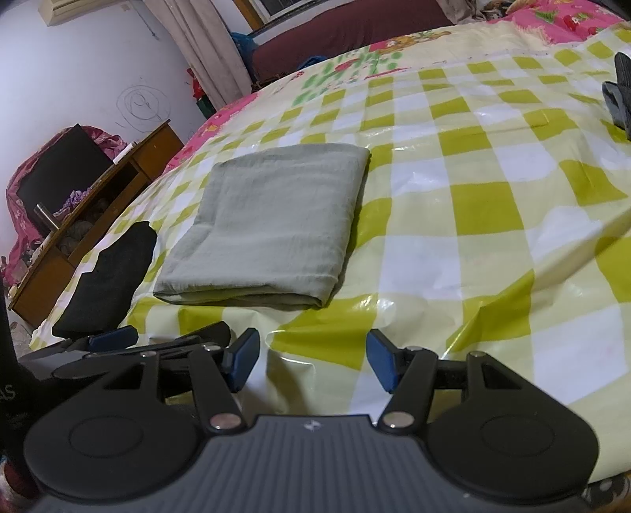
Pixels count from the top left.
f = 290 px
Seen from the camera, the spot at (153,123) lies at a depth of 170 cm.
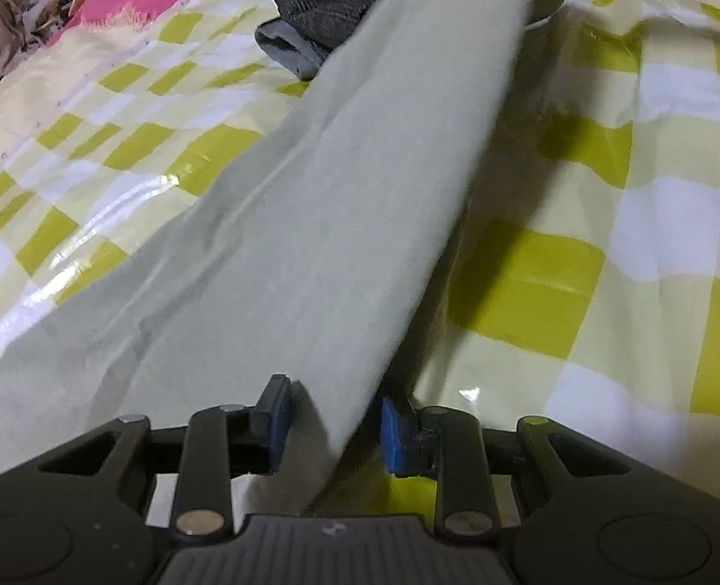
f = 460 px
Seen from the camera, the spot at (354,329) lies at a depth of 15 cm.
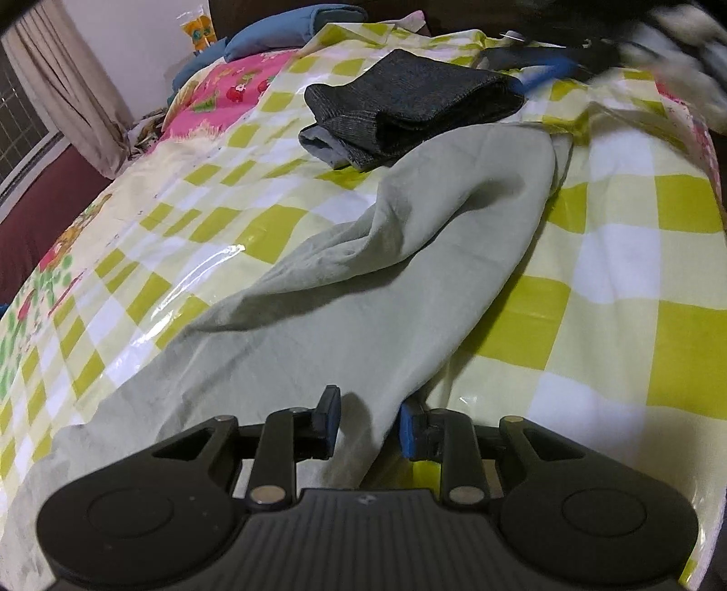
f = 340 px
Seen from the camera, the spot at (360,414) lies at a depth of 14 cm.
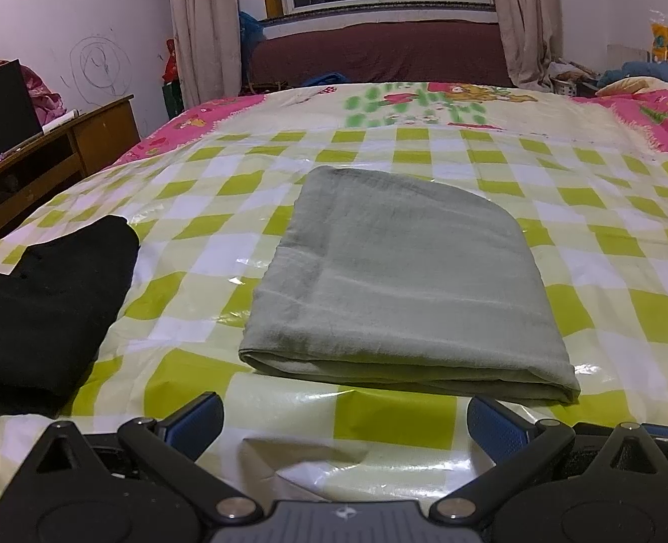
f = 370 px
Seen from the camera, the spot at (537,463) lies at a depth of 7 cm.
